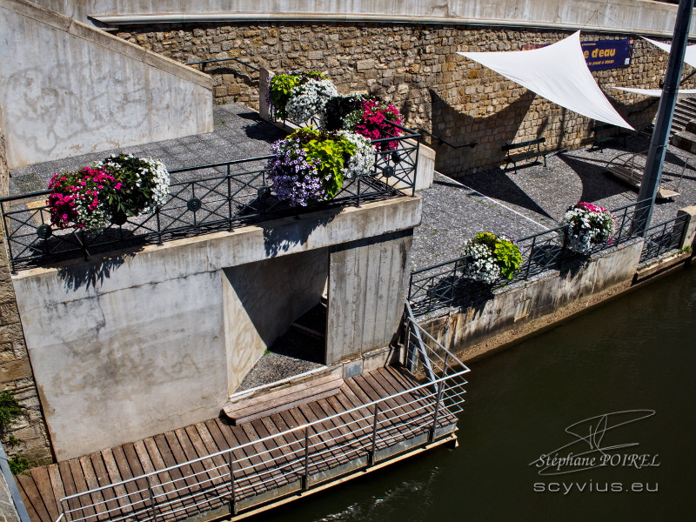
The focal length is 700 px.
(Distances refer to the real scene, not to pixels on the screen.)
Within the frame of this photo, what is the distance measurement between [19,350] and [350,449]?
4.13m

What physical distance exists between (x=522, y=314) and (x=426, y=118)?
5966mm

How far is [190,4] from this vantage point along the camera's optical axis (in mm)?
12617

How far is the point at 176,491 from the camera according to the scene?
26.2 ft

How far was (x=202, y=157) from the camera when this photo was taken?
10.9m

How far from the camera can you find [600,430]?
10508mm

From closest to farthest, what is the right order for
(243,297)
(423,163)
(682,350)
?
1. (243,297)
2. (682,350)
3. (423,163)

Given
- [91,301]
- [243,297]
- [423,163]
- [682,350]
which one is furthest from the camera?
[423,163]

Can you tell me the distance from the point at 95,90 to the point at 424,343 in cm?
645

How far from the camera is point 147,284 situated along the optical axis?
7926 mm

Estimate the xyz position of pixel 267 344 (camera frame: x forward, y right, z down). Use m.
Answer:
(10.17, -1.18, 1.23)

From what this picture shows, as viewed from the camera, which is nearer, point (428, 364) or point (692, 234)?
point (428, 364)

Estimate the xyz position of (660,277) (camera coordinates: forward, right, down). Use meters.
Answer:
(14.84, 6.67, 0.34)

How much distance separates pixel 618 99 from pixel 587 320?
30.8ft

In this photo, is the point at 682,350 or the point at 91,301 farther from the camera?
the point at 682,350

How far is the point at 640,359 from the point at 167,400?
8078 mm

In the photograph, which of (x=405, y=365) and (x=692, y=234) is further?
(x=692, y=234)

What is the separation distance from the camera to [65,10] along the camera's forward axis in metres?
11.4

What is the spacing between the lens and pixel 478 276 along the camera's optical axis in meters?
11.1

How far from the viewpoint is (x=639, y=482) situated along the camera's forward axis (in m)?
9.65

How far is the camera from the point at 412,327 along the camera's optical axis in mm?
10359

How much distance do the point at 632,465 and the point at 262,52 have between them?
9.89 meters

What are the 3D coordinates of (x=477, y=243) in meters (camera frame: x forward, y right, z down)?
(11.28, 2.09, -0.29)
